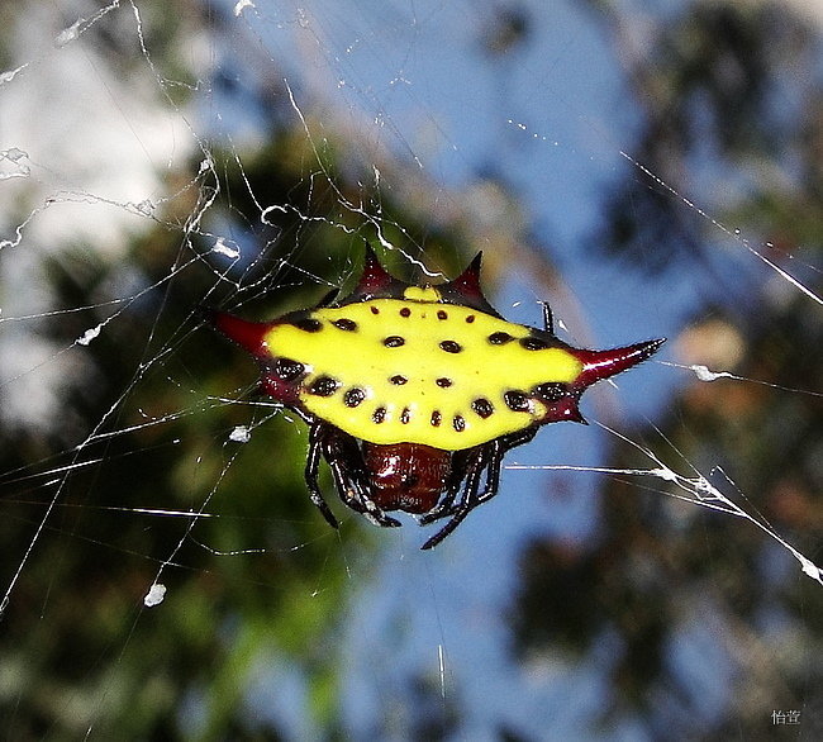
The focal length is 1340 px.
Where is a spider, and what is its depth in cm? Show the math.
Position in the image: (419, 391)
Opposite edges: (260, 384), (647, 357)
Apparent span = √((647 - 260)² + (384 - 357)²) = 388 px
True span ≈ 1.1 cm
Depth = focal length · true span / apparent span = 1340 · 1.1 / 388 = 3.8 cm
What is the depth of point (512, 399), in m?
0.038
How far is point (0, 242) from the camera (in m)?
0.053
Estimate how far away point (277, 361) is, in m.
0.037
